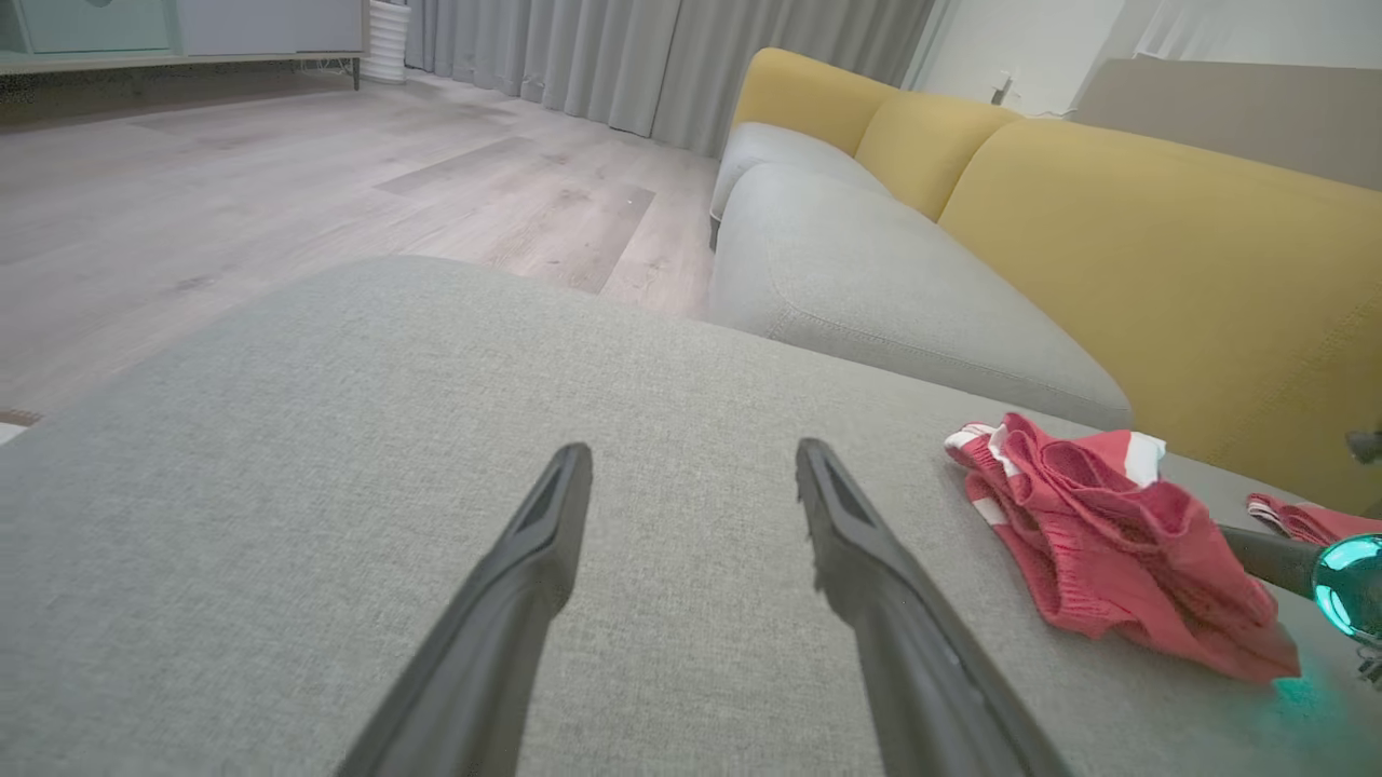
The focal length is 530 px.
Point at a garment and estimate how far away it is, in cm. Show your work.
Position in the image: (1100, 539)
Edges: (1040, 613), (1200, 501)
Span in pixels = √((1200 - 1040)² + (613 - 501)²) = 195 px
True span ≈ 8.2 cm
Depth = focal length · true span / span in pixels = 530 · 8.2 / 195 = 22.3 cm
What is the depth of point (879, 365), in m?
0.66
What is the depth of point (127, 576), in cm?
16.9
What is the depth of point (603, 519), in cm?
23.3
